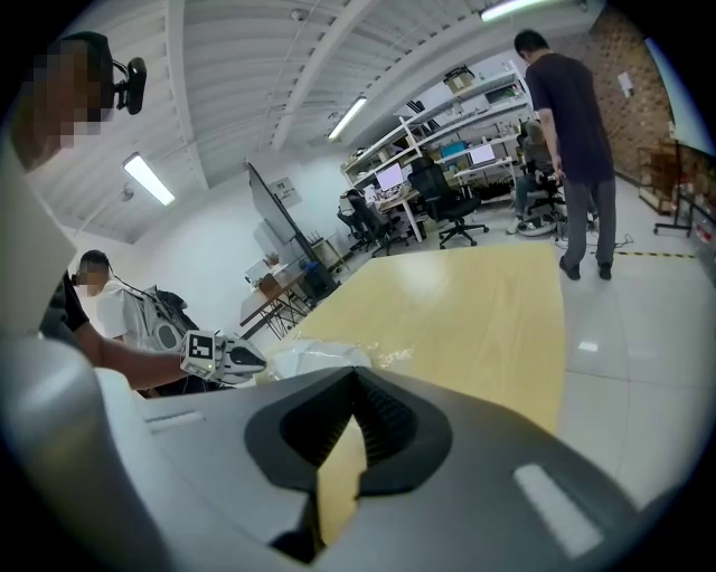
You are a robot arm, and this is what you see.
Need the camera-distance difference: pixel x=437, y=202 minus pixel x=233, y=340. The gap is 1.36 meters.
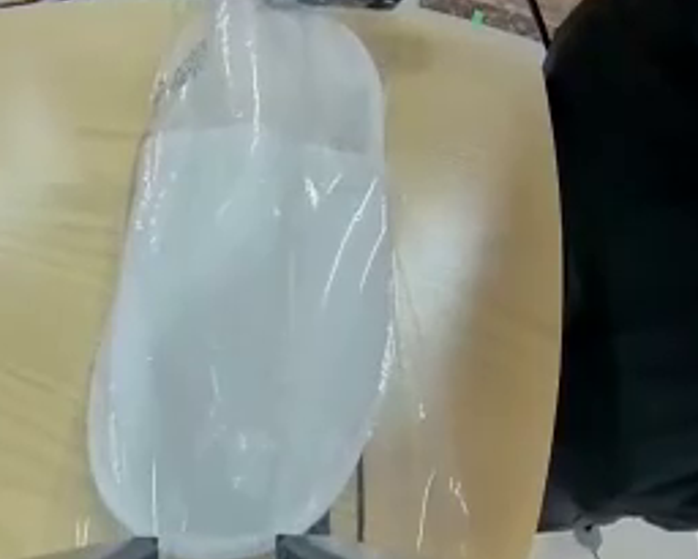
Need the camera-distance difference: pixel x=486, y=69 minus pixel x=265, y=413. The gap is 0.17 meters.
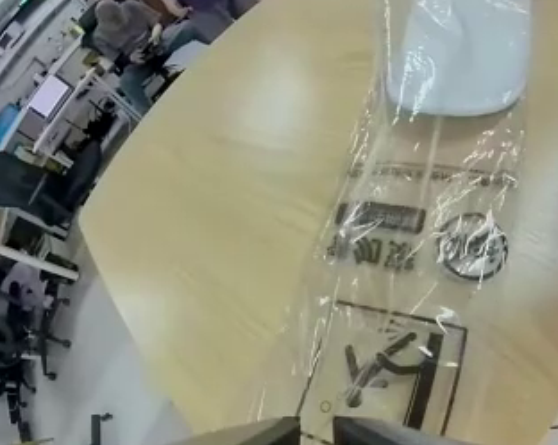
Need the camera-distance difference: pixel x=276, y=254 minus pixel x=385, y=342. The gap is 0.06 meters.
